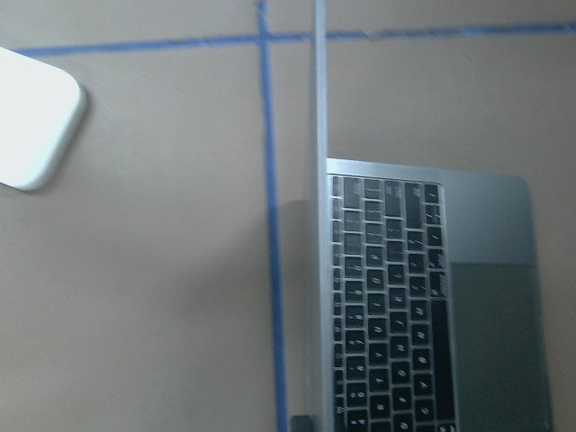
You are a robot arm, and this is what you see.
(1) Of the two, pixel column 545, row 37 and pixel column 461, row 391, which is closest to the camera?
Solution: Pixel column 461, row 391.
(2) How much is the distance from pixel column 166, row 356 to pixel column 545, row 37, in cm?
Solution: 47 centimeters.
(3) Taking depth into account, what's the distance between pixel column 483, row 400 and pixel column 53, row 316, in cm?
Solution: 37 centimeters.
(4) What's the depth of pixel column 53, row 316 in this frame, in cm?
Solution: 37 centimeters.
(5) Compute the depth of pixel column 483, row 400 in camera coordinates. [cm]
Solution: 33 centimeters.
